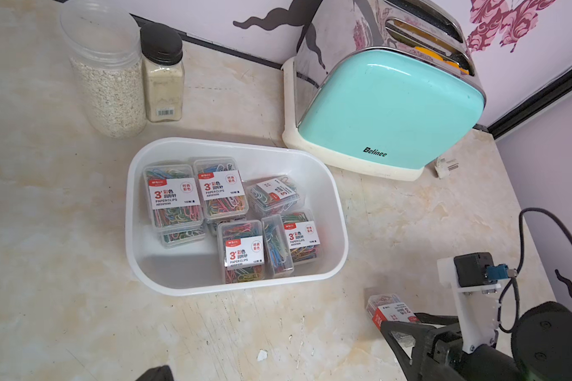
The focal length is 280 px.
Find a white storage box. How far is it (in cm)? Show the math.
Location: (181, 270)
Endpoints: (125, 222), (339, 198)
Apparent size = √((339 - 125)² + (222 - 198)²) = 215 px
Physical size ≈ 24.6 cm
Depth = focal length × physical size / apparent size = 280 × 24.6 / 215 = 32.0 cm
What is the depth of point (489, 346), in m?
0.28
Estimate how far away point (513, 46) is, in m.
0.59
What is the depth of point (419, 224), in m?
0.52
